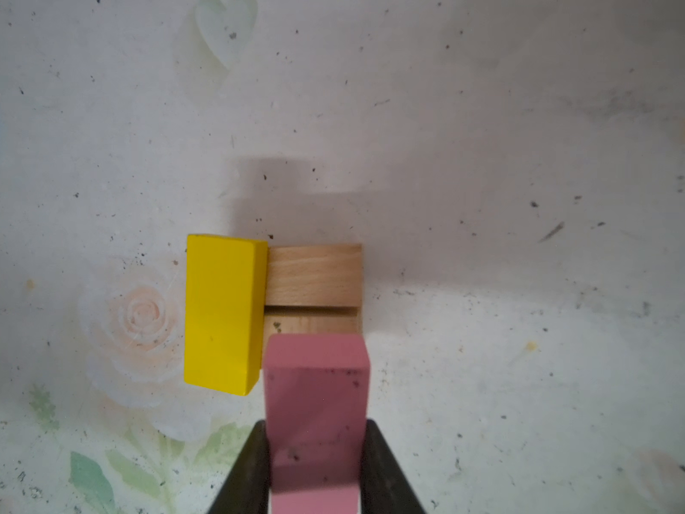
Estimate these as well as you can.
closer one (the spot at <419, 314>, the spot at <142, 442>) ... the spot at <419, 314>
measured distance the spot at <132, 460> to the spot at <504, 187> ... 0.27 metres
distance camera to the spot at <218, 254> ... 0.11 metres
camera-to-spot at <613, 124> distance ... 0.13 metres
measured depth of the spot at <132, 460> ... 0.17 metres
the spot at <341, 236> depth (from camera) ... 0.15 metres
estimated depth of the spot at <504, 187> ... 0.14 metres
